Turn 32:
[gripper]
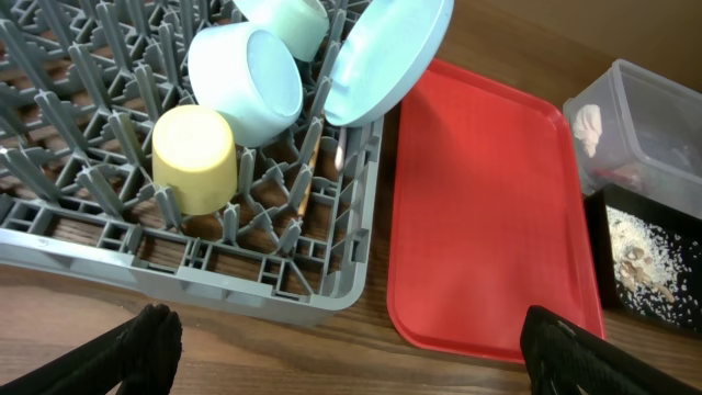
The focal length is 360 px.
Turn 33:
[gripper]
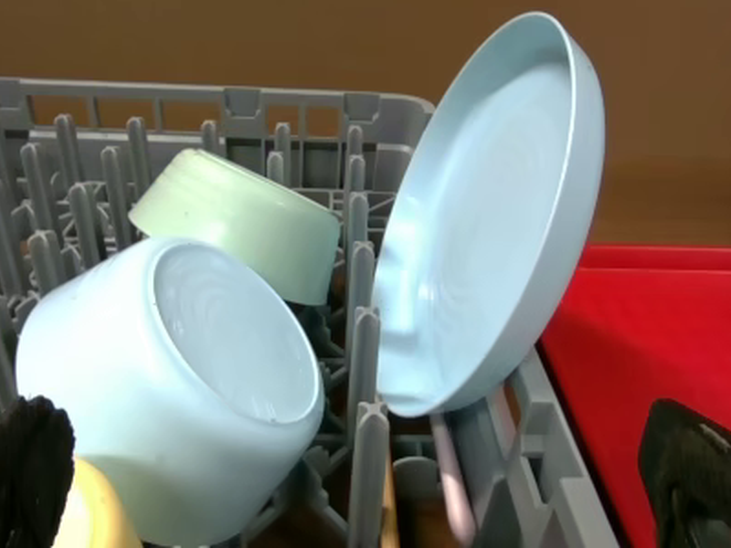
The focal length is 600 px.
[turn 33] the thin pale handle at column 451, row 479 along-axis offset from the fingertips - 10.3 centimeters
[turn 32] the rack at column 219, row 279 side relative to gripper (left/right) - left
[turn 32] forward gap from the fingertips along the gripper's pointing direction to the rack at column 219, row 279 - 12.6 centimeters
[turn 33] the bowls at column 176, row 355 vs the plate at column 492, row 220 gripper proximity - the bowls
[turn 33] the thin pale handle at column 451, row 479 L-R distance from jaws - right 4.0 centimeters
